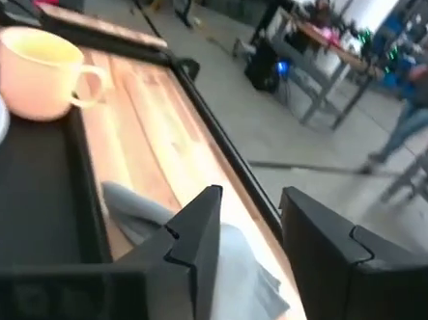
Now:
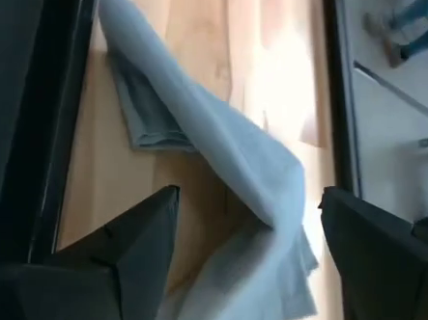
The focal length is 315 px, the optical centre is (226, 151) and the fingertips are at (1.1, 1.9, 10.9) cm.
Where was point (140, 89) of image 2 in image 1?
[135, 221]
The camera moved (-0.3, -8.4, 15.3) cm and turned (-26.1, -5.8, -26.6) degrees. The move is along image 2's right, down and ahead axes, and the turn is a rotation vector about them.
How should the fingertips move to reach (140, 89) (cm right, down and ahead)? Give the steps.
Same point in image 1: (135, 221)
Lens distortion: small
Corrected for the turn = (135, 221) rotated by (26.1, 5.8, 26.6) degrees = (178, 38)
Shift in y = 38 - 89 = -51 px
Pixels from centre = 38 - 151 = -113 px
Depth = (focal length * move down - pixels from centre * move ahead) / shift = (315 * (-8.4) - (-113) * 15.3) / (-51) = (-2646 - (-1728.9)) / (-51) = -917.1 / (-51) = 18.0 cm
Right of the camera = (x - centre x) * depth / focal length = (140 - 226) * 18.0 / 315 = -4.9 cm
Down from the camera = (y - centre y) * depth / focal length = (89 - 151) * 18.0 / 315 = -3.5 cm
From the fingertips = (right, down, depth) - fingertips = (-4.9, -3.5, 18.0) - (1.1, 1.9, 10.9) = (-6.0, -5.4, 7.1) cm
Would the fingertips close on that exact spot? no
